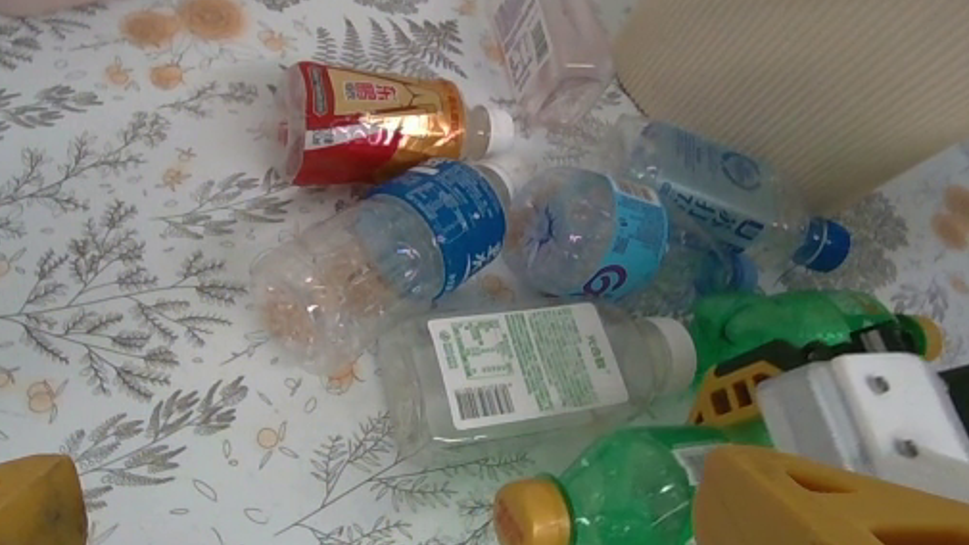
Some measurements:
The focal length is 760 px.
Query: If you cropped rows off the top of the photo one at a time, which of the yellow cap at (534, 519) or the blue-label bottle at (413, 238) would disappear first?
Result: The blue-label bottle.
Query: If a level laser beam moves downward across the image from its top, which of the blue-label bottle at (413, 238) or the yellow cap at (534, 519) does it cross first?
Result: The blue-label bottle.
